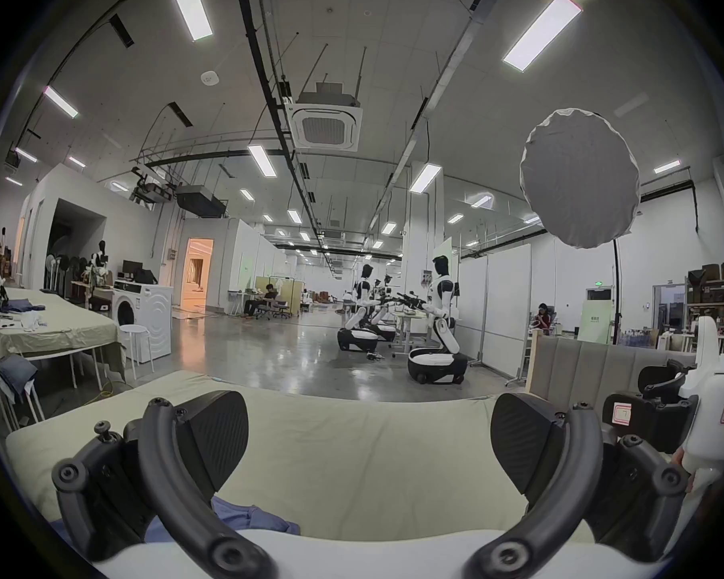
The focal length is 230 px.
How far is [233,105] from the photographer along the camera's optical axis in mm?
3726

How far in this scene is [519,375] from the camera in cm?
230.4

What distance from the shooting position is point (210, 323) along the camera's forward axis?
475.9 cm

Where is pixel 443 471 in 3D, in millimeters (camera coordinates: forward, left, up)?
(490, -227, -525)

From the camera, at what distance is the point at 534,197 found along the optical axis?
3.649 ft

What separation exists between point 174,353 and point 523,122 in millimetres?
7735

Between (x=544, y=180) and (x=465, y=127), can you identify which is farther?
(x=465, y=127)

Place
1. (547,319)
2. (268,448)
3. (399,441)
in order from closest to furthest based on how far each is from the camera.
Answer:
(268,448) → (399,441) → (547,319)

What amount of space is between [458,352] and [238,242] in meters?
7.135

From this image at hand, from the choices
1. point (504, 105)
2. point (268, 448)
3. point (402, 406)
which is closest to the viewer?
point (268, 448)

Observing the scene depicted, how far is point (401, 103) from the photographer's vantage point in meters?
3.894

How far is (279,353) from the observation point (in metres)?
3.375

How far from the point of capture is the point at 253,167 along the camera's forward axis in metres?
6.745

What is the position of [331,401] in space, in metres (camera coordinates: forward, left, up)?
(0.957, 0.140, -0.512)

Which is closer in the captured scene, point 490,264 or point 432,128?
point 490,264

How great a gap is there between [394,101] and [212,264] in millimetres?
7080

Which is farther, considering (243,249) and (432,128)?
(243,249)

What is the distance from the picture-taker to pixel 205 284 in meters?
6.605

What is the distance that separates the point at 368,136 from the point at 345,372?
574.1 centimetres

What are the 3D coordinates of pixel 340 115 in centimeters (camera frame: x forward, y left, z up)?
(242.9, 30.7, 230.6)

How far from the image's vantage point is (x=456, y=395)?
7.048ft

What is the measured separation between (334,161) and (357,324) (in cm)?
540.5

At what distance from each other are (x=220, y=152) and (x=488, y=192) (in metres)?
8.510
